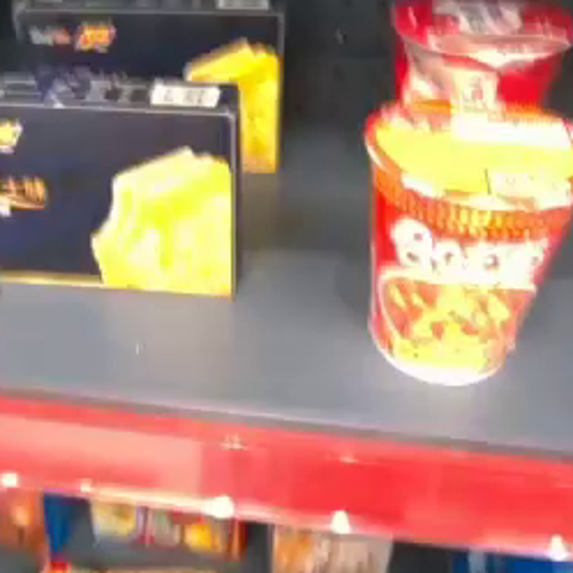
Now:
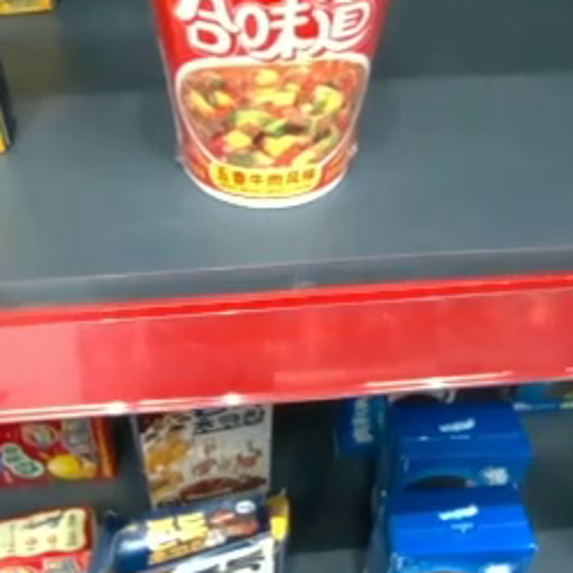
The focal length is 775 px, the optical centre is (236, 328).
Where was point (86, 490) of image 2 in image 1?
[215, 564]
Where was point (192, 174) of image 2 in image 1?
[378, 343]
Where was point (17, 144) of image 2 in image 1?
[241, 290]
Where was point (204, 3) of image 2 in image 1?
[415, 236]
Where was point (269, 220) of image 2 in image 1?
[435, 392]
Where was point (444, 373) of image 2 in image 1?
[557, 537]
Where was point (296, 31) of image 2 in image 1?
[483, 266]
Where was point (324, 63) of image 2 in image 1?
[501, 290]
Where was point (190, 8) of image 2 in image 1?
[404, 236]
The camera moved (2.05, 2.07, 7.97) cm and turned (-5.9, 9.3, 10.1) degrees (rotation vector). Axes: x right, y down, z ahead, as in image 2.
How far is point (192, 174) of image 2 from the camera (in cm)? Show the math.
Same point in image 1: (378, 343)
Lens distortion: small
Corrected for the turn = (378, 343) rotated by (5.9, -9.3, -10.1) degrees = (245, 250)
Parallax in y = 250 - 174 = 76 px
Pixels from centre = 250 - 328 = -78 px
Depth = (focal length · move down - pixels from centre · move ahead) / parallax = (775 · 2.07 - (-78) · 7.97) / 76 = (1604.25 - (-621.66)) / 76 = 2225.91 / 76 = 29.3 cm
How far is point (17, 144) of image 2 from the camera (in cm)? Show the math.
Same point in image 1: (241, 290)
Lens distortion: small
Corrected for the turn = (241, 290) rotated by (5.9, -9.3, -10.1) degrees = (100, 219)
Parallax in x = 100 - 17 = 83 px
Pixels from centre = 100 - 236 = -136 px
Depth = (focal length · move right - pixels from centre · move ahead) / parallax = (775 · 2.05 - (-136) · 7.97) / 83 = (1588.75 - (-1083.92)) / 83 = 2672.67 / 83 = 32.2 cm
